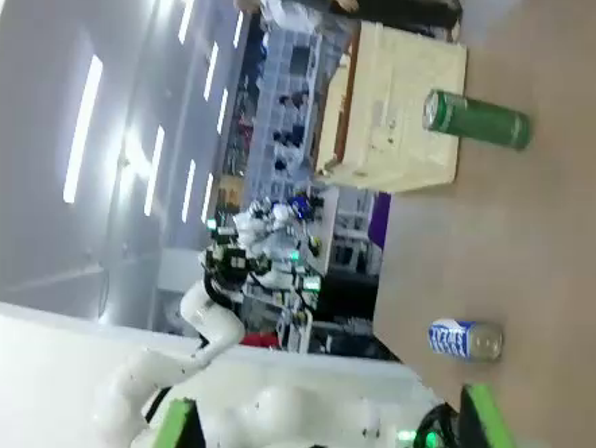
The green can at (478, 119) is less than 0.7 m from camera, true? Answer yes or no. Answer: Yes
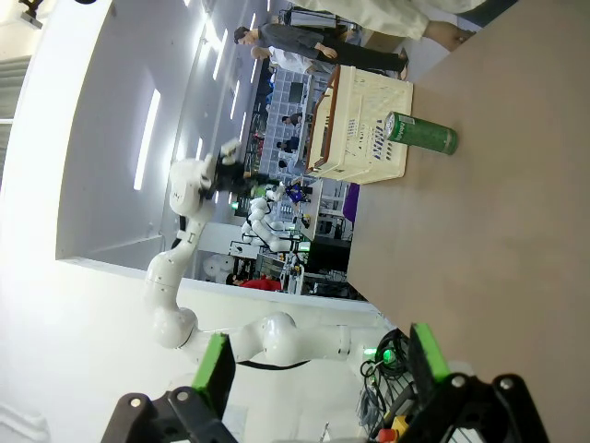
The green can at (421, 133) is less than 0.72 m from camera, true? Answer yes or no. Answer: Yes
